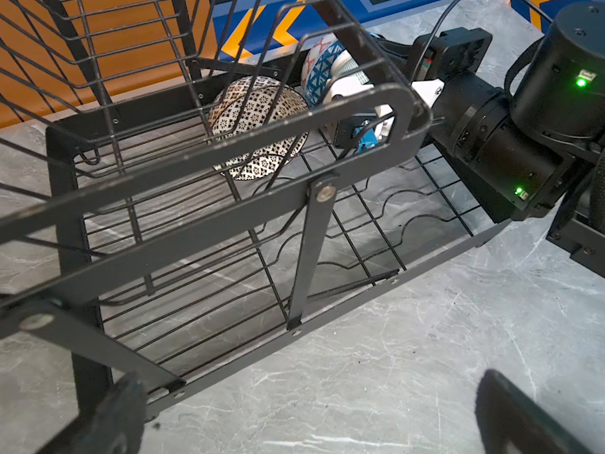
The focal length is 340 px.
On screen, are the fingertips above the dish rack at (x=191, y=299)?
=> No.
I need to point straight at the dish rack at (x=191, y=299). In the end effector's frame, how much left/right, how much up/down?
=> The alignment correction needed for the dish rack at (x=191, y=299) in the gripper's frame is 117 millimetres to the left and 150 millimetres down.
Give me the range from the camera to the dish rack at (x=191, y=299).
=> About 338 millimetres.
